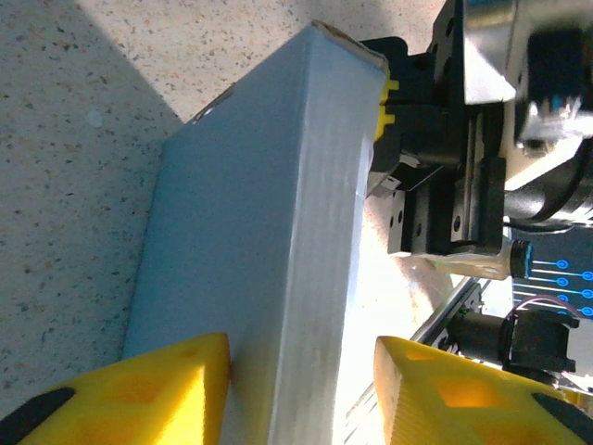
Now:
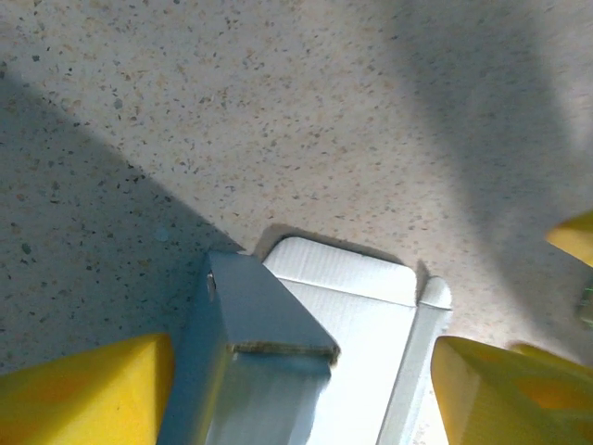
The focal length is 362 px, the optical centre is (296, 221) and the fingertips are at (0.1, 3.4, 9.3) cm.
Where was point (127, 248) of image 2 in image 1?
[51, 126]
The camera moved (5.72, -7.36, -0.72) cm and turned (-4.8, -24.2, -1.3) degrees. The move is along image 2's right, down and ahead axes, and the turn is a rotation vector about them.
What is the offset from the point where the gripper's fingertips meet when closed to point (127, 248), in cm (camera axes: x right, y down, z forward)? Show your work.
Match in image 1: (51, 126)
Lens distortion: small
With the camera's turn undone = (51, 126) rotated by (4.8, 24.2, 1.3) degrees = (232, 107)
Disparity in y = 107 - 248 = -141 px
Pixels from centre = 107 - 221 = -114 px
Depth = (focal length × move down - pixels from centre × move ahead) / disparity = (362 × (-7.36) - (-114) × (-0.72)) / (-141) = (-2664.32 - 82.08) / (-141) = -2746.4 / (-141) = 19.5 cm
Right of the camera = (x - centre x) × depth / focal length = (127 - 296) × 19.5 / 362 = -9.1 cm
Down from the camera = (y - centre y) × depth / focal length = (248 - 221) × 19.5 / 362 = 1.5 cm
From the fingertips = (right, down, depth) - fingertips = (-9.1, 1.5, 19.5) - (0.1, 3.4, 9.3) = (-9.2, -1.9, 10.2) cm
Would closing now pinch that exact spot? no
